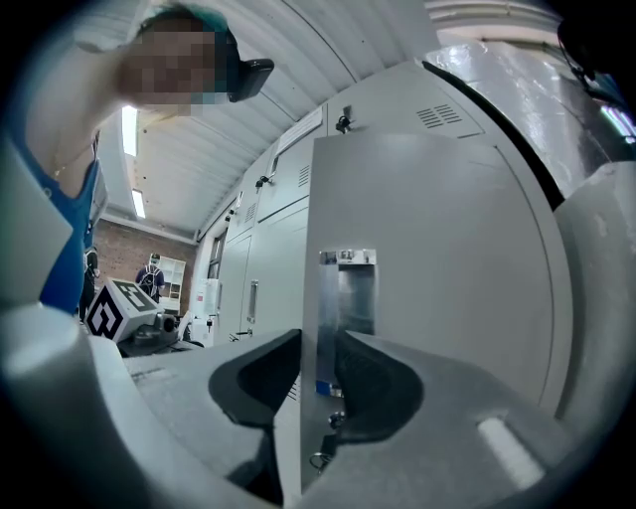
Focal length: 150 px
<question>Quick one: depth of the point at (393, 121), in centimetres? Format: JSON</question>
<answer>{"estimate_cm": 21.7}</answer>
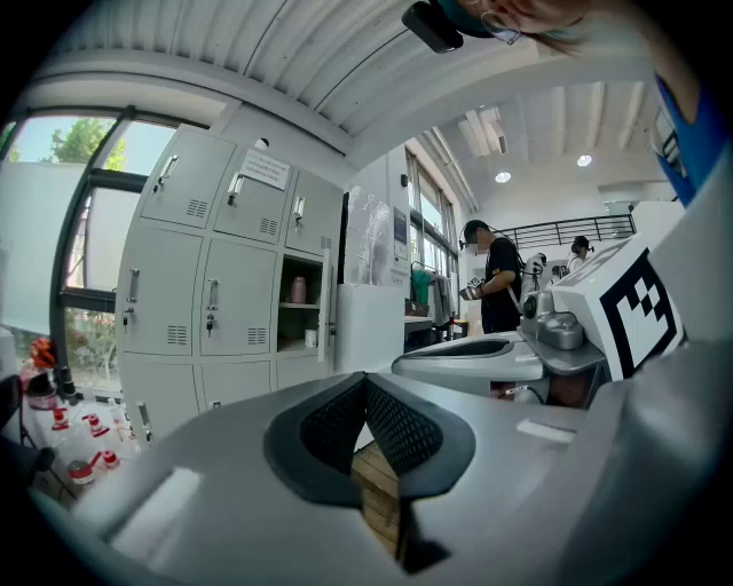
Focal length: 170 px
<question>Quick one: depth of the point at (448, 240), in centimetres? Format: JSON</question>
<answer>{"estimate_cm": 483.6}</answer>
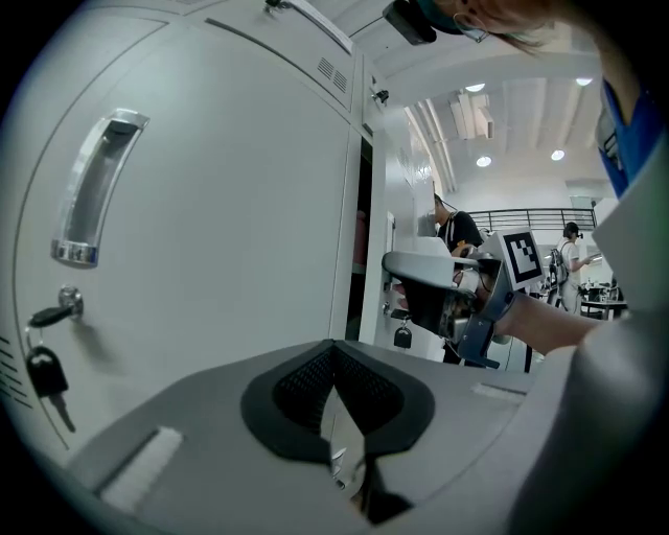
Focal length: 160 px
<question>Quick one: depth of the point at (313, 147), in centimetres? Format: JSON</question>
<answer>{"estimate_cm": 15.3}</answer>
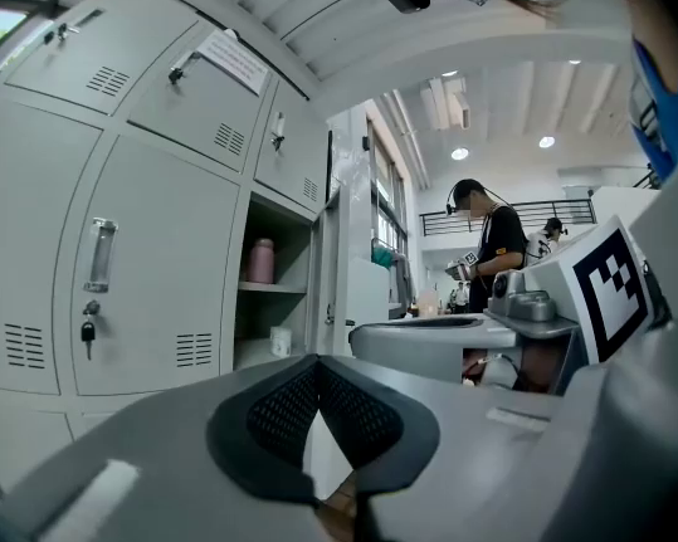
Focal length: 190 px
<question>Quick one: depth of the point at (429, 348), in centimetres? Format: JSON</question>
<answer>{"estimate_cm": 9.5}</answer>
